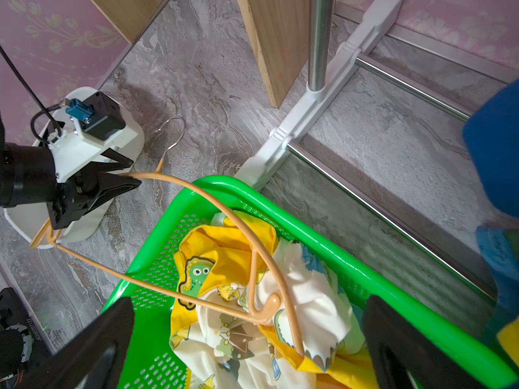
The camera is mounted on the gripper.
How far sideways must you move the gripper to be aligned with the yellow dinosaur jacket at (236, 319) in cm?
left: 1.1 cm
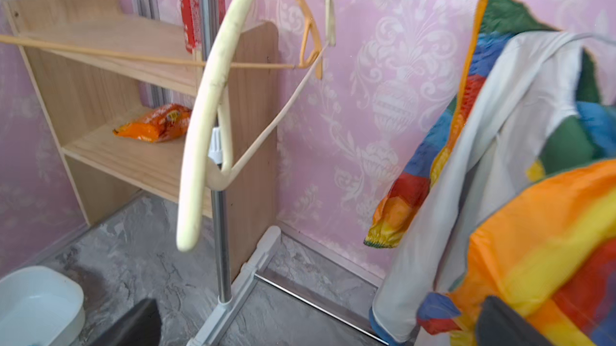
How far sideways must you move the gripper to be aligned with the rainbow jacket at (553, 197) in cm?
right: 14.4 cm
